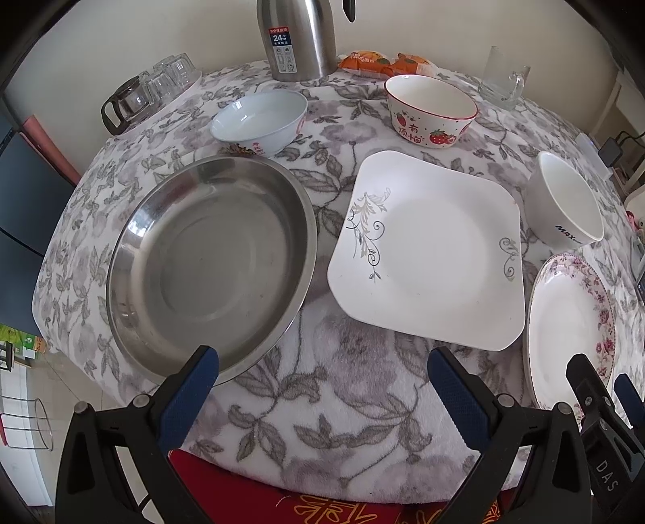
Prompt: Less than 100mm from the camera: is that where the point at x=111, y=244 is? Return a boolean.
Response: False

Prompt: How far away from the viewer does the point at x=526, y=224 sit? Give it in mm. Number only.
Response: 202

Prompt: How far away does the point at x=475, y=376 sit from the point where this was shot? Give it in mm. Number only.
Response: 75

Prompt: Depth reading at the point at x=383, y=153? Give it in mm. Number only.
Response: 211

